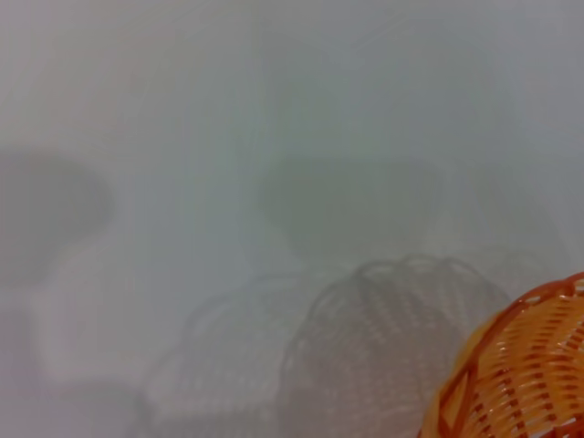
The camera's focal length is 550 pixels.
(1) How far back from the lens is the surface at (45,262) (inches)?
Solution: 8 in.
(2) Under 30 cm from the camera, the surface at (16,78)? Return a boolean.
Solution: True
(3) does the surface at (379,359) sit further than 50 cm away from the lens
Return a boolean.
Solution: False
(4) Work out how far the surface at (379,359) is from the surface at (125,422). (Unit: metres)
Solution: 0.12 m.
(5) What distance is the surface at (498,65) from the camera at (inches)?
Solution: 15 in.
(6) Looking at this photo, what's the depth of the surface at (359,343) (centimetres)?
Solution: 26 cm.
